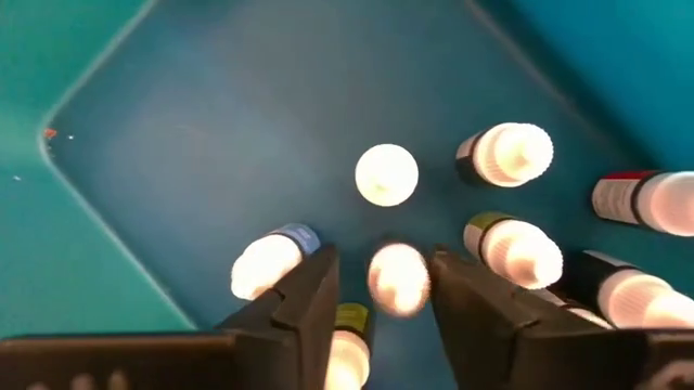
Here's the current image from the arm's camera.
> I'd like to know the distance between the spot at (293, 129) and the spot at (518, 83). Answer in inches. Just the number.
3.4
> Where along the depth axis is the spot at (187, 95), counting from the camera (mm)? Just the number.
141
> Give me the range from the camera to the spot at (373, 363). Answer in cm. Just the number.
13.9
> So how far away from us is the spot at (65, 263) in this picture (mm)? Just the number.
129
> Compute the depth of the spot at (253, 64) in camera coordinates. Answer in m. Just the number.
0.138
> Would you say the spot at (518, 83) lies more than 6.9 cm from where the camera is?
Yes
